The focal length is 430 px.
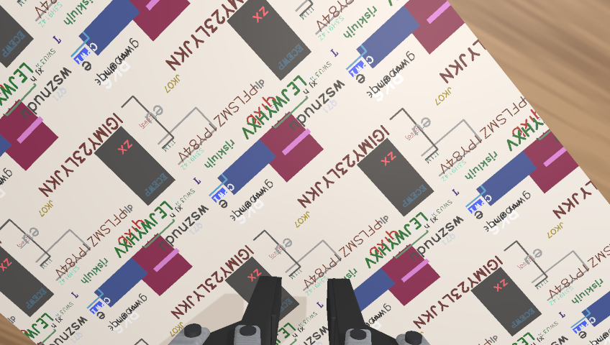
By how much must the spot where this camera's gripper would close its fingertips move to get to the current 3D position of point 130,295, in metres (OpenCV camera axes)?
(-0.070, 0.006, 0.015)

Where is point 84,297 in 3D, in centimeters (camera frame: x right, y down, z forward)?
(-8.9, 5.1, 17.5)

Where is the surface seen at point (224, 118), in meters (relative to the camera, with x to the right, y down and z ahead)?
(-0.030, -0.020, 0.160)

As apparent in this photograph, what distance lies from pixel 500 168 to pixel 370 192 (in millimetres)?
50

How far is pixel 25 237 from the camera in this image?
17.0 cm

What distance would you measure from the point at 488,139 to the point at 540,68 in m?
0.031

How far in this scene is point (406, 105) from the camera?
159mm

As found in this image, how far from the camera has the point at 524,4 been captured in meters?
0.153

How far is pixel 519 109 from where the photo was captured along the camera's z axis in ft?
0.525

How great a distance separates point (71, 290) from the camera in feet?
0.572

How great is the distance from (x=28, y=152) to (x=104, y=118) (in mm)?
32

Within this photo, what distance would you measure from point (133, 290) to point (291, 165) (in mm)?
82

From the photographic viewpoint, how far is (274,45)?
15.5 cm

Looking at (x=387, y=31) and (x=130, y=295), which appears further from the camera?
(x=130, y=295)

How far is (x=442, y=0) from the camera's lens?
0.152m

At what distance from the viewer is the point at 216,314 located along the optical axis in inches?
6.96

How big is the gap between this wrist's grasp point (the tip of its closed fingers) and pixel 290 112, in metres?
0.066

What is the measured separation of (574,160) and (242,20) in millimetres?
134

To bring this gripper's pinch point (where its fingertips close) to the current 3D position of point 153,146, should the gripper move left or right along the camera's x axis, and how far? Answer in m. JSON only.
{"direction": "left", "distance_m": 0.057}

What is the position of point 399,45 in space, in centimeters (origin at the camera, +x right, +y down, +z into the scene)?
(3.4, -4.6, 15.5)

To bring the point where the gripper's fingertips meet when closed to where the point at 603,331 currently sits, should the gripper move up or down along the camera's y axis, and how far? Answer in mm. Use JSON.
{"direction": "down", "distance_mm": 22}

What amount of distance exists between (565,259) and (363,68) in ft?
0.364

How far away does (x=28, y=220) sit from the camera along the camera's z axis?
0.552 feet
